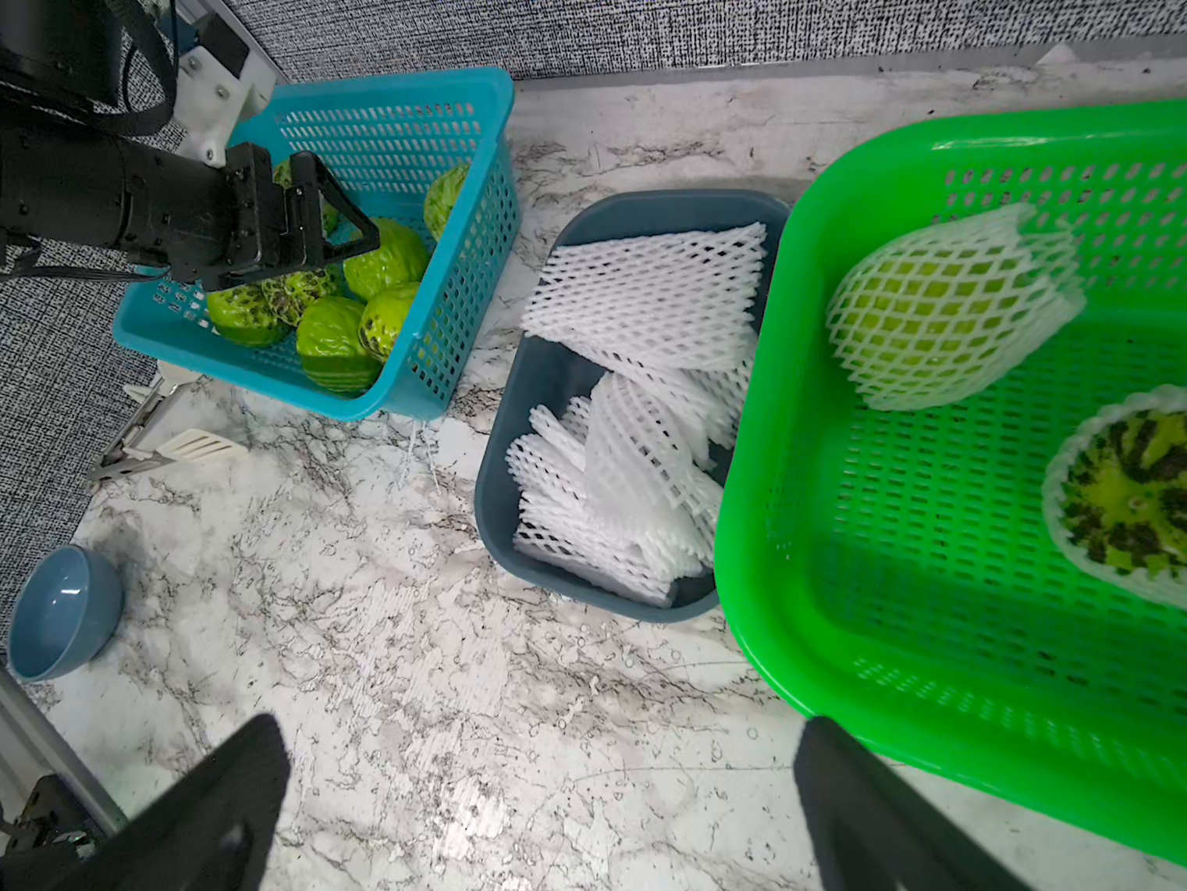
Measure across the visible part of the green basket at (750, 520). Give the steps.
Physical size ≈ 26.0 cm
Edges: (1017, 114), (1017, 803)
Apparent size = 803 − 114 = 689 px
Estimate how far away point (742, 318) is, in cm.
28.3
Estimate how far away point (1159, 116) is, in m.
0.209
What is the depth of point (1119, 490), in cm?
21.7
